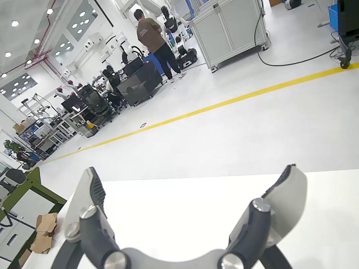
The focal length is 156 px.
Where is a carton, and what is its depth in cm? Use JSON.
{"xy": [44, 233], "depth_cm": 54.3}
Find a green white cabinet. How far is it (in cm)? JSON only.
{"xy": [36, 201], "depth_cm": 102.5}
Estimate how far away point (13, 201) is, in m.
0.727
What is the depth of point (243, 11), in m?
2.056
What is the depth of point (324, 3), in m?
2.426
